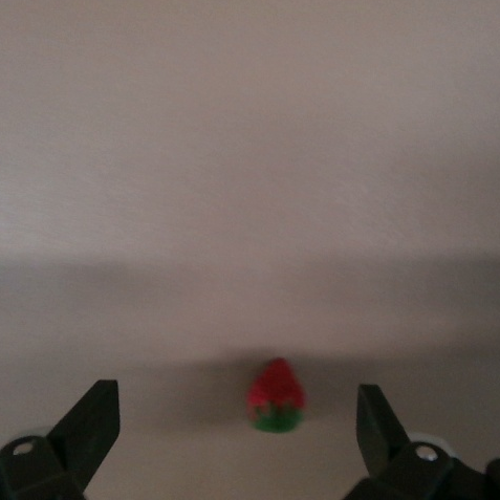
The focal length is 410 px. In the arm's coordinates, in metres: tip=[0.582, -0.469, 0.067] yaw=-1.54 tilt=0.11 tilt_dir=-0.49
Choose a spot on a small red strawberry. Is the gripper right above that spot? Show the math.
Small red strawberry: pixel (276, 397)
Spot straight below the gripper: (240, 361)
Offset right in the image ≈ 0.019 m
Offset up in the image ≈ -0.016 m
Image right, in the arm's axes = (cos(yaw), sin(yaw)) = (cos(-1.54), sin(-1.54)) = (0.031, -1.000)
Image up, in the arm's axes = (-sin(yaw), cos(yaw)) = (1.000, 0.031)
Move = offset right · image right + offset up · image up = 0.019 · (0.031, -1.000) + (-0.016) · (1.000, 0.031) = (-0.015, -0.019) m
Target = tip + move = (0.582, -0.469) + (-0.015, -0.019) = (0.567, -0.488) m
Distance to move = √((-0.015)² + (-0.019)²) = 0.024 m
Lined up (within 0.02 m)? 0.024 ≥ 0.02, so no
